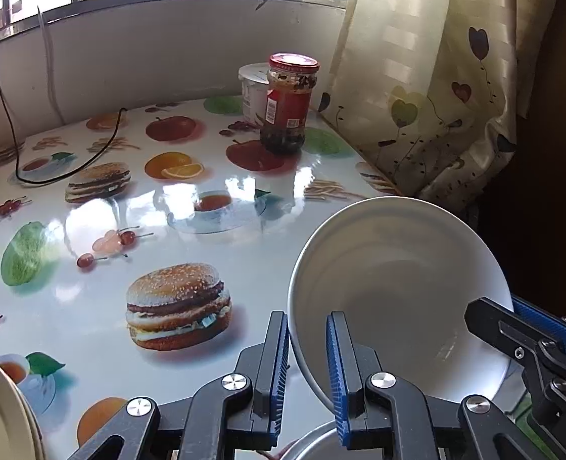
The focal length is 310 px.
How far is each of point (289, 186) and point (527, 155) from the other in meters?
0.80

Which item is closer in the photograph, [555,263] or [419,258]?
[419,258]

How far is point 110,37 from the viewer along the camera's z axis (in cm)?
39.8

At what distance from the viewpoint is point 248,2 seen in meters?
0.45

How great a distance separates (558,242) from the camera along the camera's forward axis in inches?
25.47

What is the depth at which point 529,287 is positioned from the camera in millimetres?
749

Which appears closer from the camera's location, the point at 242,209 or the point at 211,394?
the point at 211,394

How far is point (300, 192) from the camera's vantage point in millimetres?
379

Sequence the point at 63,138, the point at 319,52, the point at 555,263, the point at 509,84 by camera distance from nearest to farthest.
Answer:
the point at 509,84 → the point at 63,138 → the point at 319,52 → the point at 555,263

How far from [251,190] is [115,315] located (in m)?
0.21

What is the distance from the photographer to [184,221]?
1.056 feet

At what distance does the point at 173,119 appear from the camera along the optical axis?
481mm

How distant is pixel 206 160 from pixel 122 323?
24.8cm

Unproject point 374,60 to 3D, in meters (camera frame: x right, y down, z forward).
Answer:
(0.157, -0.303, 0.475)

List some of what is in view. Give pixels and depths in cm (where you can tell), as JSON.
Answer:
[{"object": "white bowl", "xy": [397, 287], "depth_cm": 14.6}, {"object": "black cord", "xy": [71, 173]}, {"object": "counter", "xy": [104, 267], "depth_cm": 26.6}, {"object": "white tub", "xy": [256, 93], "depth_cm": 43.5}]

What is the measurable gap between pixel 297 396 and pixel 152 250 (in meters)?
0.19

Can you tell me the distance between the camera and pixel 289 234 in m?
0.33

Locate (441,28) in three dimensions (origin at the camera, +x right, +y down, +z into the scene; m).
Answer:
(0.256, -0.342, 0.389)
